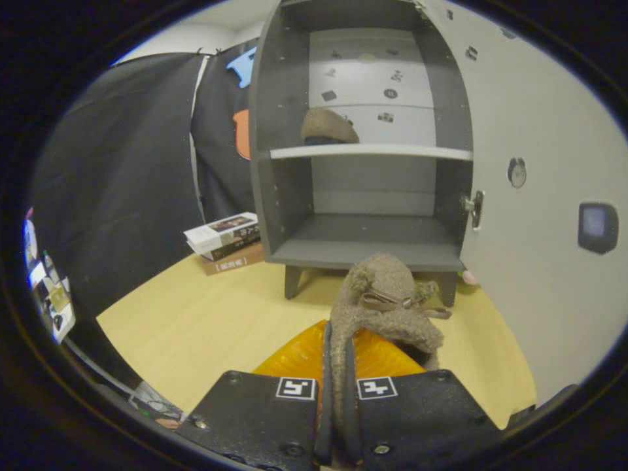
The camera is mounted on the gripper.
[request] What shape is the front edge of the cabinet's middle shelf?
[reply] It is a long, straight, thin strip.
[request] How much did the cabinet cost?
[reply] The photo doesn't show a price, so I can't tell what the cabinet cost.
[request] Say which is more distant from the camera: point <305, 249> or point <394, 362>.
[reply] point <305, 249>
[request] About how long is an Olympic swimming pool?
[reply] 50 metres
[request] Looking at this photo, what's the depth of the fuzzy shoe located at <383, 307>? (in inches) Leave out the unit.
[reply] 5.4
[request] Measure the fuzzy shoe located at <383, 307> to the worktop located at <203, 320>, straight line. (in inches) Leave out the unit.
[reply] 15.7
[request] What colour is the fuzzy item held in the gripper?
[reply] Greyish brown
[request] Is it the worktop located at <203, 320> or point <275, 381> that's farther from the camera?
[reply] worktop located at <203, 320>
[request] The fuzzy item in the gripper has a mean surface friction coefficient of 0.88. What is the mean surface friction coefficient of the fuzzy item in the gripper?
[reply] 0.88
